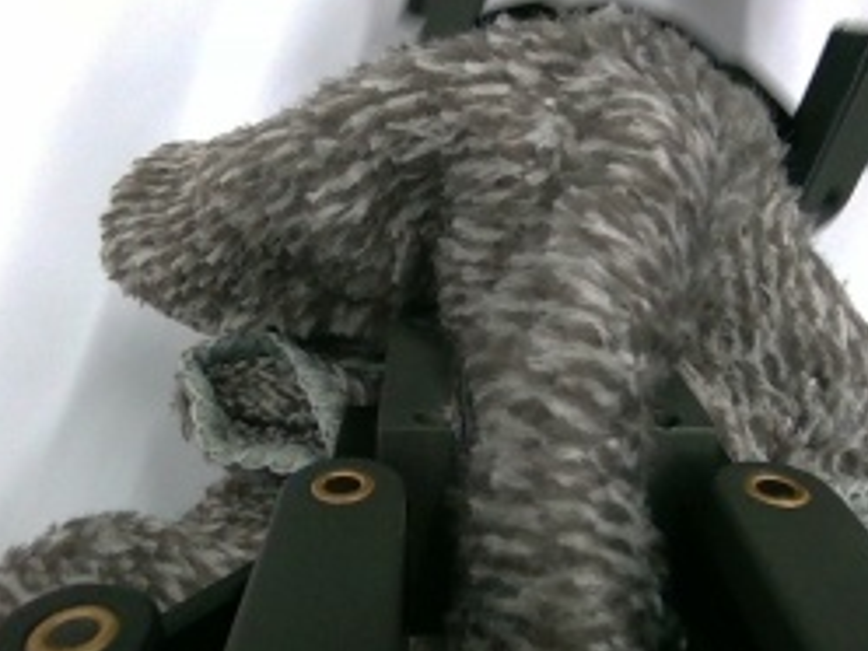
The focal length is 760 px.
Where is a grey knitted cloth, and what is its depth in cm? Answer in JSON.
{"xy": [530, 166], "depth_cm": 8.0}
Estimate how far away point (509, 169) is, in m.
0.081
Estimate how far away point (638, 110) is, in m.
0.079
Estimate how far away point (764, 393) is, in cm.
8.5
